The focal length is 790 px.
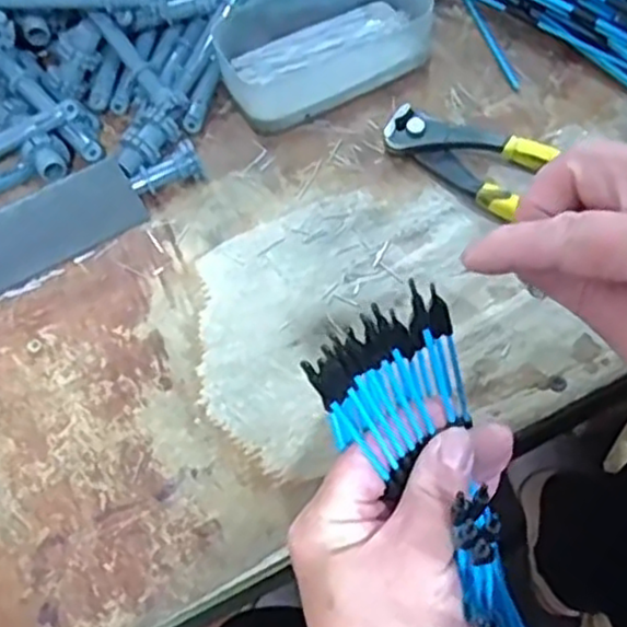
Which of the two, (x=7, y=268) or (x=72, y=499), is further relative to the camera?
(x=7, y=268)

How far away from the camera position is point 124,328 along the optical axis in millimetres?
393

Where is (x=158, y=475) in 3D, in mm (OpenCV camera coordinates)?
(-70, 73, 355)

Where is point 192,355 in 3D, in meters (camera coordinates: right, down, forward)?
(-0.059, 0.020, 0.382)

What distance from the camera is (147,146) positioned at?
42.4 cm

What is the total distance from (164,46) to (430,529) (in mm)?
329

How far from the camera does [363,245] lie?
0.408 metres

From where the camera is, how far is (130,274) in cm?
40.8

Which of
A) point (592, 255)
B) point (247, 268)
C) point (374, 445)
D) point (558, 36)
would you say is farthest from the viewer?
point (558, 36)

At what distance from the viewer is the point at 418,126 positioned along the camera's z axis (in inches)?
16.54

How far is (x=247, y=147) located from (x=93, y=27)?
0.108m

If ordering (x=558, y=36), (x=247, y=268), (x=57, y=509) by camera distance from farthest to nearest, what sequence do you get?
(x=558, y=36), (x=247, y=268), (x=57, y=509)

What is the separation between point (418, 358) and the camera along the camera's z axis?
0.974ft

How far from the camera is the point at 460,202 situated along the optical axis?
414mm

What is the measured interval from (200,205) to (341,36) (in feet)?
0.438

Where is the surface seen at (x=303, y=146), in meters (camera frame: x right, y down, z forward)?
(-0.005, -0.093, 0.441)

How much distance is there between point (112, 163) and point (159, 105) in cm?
4.4

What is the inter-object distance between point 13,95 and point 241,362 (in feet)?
0.686

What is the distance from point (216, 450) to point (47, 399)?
0.087 meters

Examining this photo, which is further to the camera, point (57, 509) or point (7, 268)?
point (7, 268)

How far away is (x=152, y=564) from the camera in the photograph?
1.103ft

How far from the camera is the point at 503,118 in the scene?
438 mm

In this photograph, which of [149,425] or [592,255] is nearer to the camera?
[592,255]
